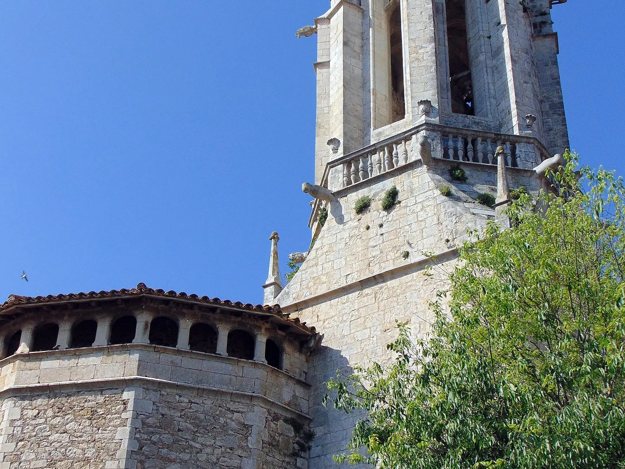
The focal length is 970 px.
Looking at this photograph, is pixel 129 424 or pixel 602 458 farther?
pixel 129 424

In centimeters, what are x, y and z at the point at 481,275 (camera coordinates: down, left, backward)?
(61, -251, -1433)

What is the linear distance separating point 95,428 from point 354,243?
598 centimetres

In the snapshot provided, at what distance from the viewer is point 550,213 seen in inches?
504

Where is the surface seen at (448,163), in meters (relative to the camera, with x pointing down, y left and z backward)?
(-1.37, -2.62, -18.63)

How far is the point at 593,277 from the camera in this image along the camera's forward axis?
39.9 ft

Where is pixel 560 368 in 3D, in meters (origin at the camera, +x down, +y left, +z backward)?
(1.50, -2.78, -10.83)

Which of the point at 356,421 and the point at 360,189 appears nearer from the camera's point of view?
the point at 356,421

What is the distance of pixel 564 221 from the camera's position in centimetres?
1263

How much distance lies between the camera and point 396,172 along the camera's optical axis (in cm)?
1858

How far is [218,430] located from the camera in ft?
48.6

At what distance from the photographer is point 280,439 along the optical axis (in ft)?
50.7

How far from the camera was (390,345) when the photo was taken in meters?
12.5

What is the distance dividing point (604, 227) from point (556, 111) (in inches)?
392

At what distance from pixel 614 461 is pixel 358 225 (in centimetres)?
880

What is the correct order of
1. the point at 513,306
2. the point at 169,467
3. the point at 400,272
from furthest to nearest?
1. the point at 400,272
2. the point at 169,467
3. the point at 513,306

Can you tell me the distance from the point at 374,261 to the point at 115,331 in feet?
15.4

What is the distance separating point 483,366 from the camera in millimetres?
11504

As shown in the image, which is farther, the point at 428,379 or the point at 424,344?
the point at 424,344

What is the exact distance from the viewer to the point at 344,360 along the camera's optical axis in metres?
16.4

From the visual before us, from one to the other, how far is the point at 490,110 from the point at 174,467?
10556mm

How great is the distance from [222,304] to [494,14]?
34.0 ft

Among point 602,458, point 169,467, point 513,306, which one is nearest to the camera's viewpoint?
point 602,458
